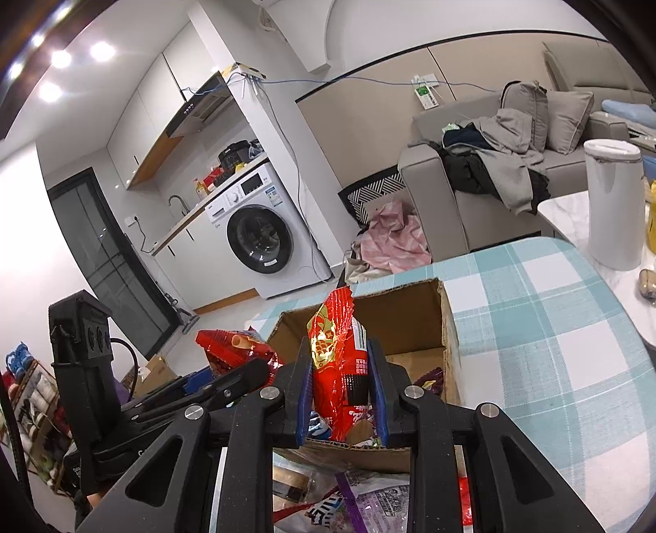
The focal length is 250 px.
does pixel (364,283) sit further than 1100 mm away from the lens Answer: no
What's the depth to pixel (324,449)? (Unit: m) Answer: 0.141 m
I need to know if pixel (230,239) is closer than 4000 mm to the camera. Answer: yes
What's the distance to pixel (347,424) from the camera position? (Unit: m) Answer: 0.088 m
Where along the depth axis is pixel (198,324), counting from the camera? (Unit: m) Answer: 2.265 m
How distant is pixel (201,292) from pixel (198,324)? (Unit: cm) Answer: 34.2 cm
